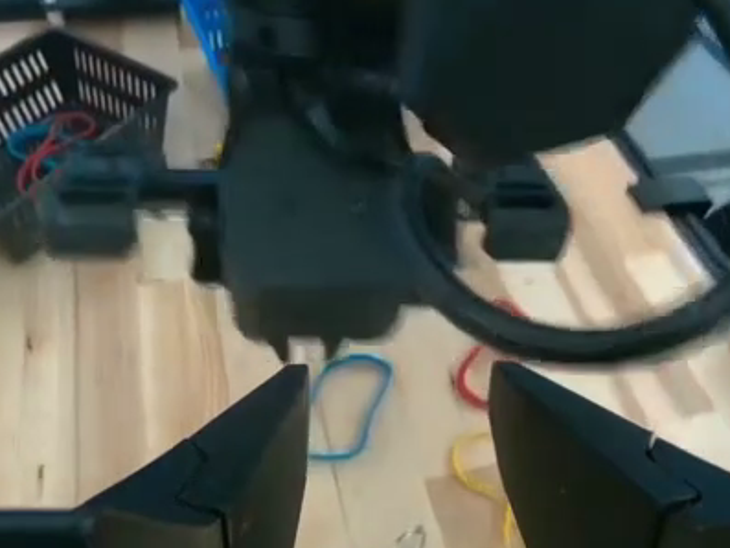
Question: Which object has the greater depth, point (x=201, y=124) or point (x=10, y=293)?
Answer: point (x=201, y=124)

Question: Given point (x=45, y=107) and point (x=282, y=423), return the one closer to the camera.
Answer: point (x=282, y=423)

Question: Compare the depth of point (x=81, y=85) and point (x=24, y=341). Which is farther?
Answer: point (x=81, y=85)

Question: What is the true 3D distance from point (x=201, y=124) to point (x=81, y=85) (inches)? Leave out the unit.
Answer: 3.4

Question: Give me the range from the camera to point (x=307, y=394). Use inches. Leave out the unit.
Answer: 3.7

Question: How distant is point (x=10, y=293) from point (x=307, y=394) (inches)? Leave out the unit.
Answer: 12.3

